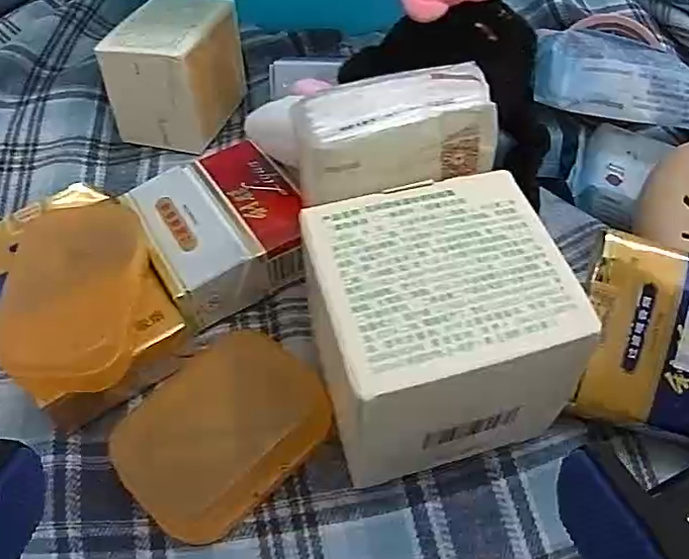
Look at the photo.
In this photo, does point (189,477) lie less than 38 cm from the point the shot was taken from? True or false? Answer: true
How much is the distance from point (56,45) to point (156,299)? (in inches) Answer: 7.4 in
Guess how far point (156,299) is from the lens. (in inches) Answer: 7.3 in
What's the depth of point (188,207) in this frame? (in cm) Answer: 20.3 cm
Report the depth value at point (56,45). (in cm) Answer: 28.6 cm
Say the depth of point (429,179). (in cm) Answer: 16.8 cm
